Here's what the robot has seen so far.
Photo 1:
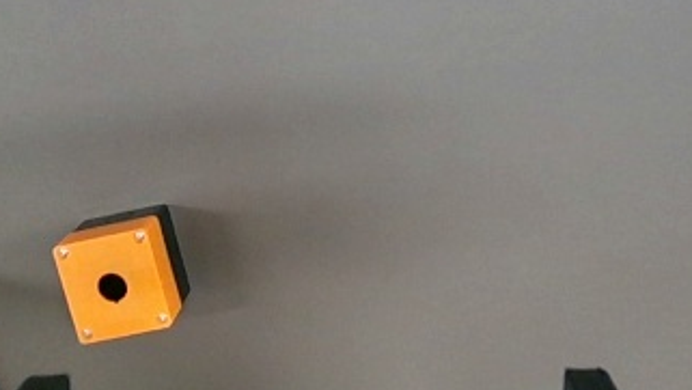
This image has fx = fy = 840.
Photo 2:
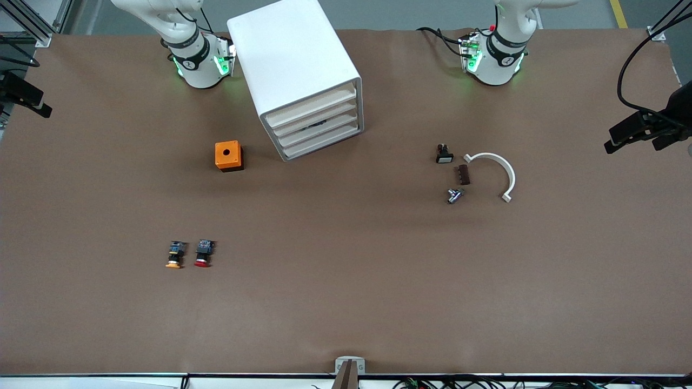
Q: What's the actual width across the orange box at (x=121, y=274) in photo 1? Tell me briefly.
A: About 82mm, judging by the image.
